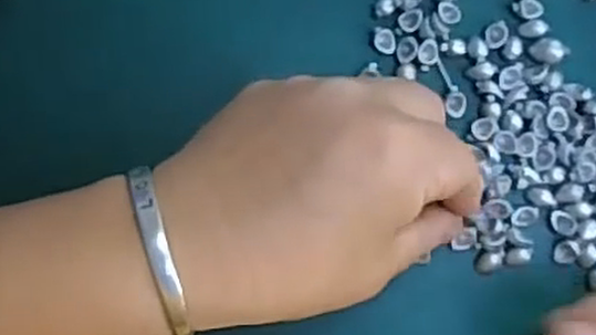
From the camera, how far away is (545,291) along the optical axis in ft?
1.047

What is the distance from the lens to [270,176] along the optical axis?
0.231 metres

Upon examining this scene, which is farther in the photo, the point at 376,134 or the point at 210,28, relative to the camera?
the point at 210,28

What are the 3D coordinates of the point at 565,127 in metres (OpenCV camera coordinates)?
(0.097, -0.015, 0.316)

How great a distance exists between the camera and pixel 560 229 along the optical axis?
1.036ft

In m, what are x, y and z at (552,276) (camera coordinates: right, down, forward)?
(0.092, 0.040, 0.319)

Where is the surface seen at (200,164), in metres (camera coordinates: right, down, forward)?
(-0.030, -0.001, 0.242)

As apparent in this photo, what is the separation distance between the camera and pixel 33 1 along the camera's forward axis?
0.983 feet

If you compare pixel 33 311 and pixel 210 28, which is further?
pixel 210 28

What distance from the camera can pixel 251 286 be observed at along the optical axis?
0.763 feet

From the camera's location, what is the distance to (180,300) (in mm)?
231

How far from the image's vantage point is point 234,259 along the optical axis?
0.230 metres

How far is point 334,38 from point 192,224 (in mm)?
116

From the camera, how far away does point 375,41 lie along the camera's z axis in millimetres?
312

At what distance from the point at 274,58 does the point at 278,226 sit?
106mm

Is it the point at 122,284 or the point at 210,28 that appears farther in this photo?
the point at 210,28

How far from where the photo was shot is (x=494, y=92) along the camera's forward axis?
0.315 metres

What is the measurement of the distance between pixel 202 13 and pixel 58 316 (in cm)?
14.1

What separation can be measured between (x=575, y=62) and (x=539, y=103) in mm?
21

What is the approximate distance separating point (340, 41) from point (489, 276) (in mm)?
104

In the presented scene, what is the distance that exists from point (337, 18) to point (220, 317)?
5.25 inches
